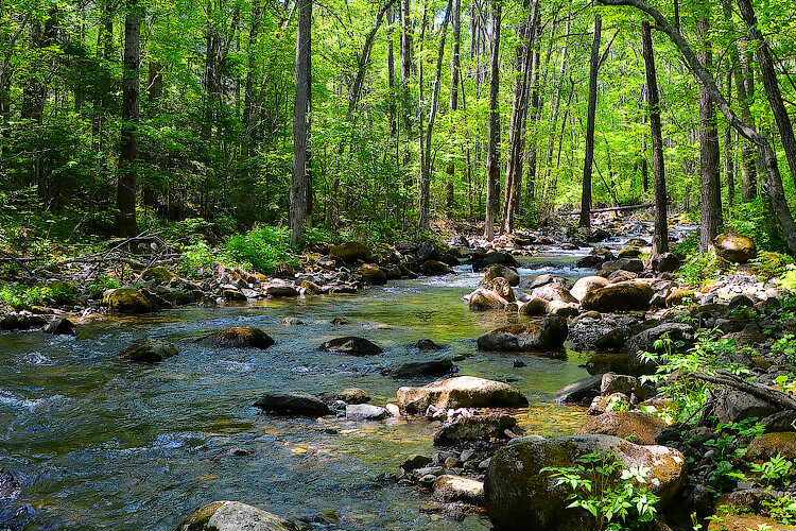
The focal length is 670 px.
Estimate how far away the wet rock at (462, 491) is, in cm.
491.8
